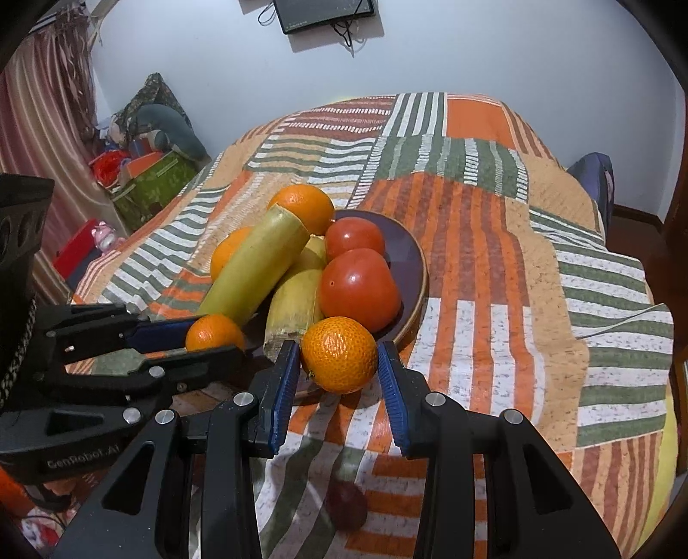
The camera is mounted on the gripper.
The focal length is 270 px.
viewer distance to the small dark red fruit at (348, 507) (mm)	99
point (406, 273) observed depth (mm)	178
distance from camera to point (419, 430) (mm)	67
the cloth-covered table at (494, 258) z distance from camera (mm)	181
